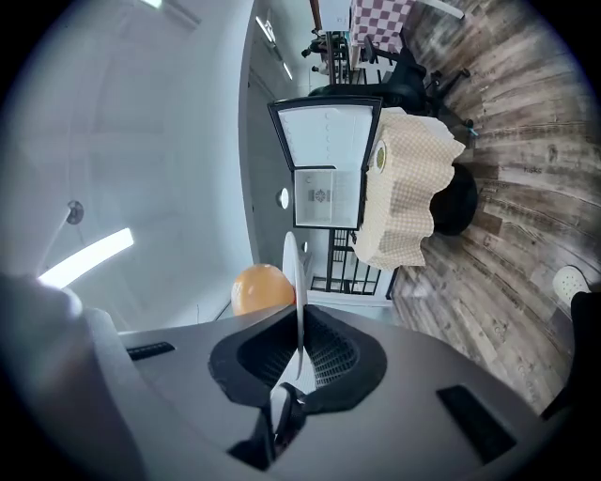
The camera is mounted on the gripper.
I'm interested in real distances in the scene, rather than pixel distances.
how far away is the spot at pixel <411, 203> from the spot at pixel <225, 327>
37.1 centimetres
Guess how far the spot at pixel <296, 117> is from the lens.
27.4 centimetres
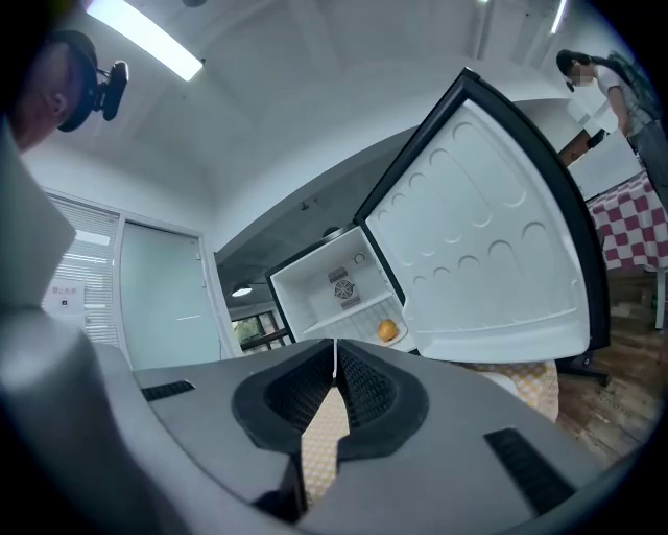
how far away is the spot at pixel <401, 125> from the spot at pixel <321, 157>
83.9 centimetres
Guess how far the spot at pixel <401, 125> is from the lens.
115.4 centimetres
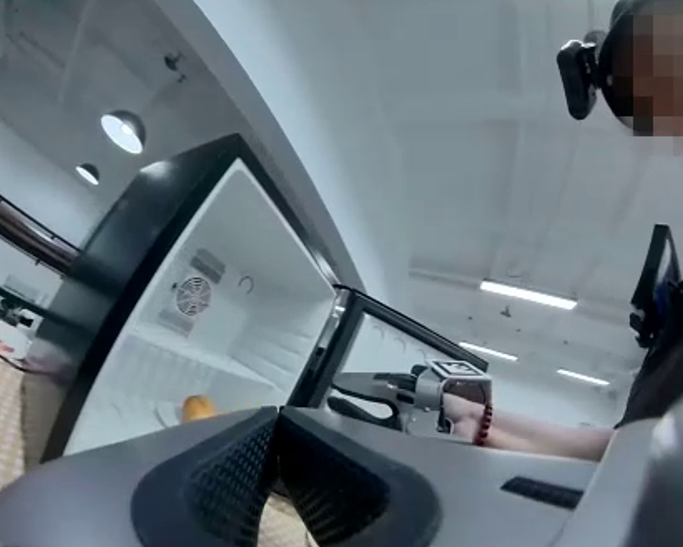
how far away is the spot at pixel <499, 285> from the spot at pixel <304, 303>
327.6 centimetres
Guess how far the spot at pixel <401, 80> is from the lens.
200.1 centimetres
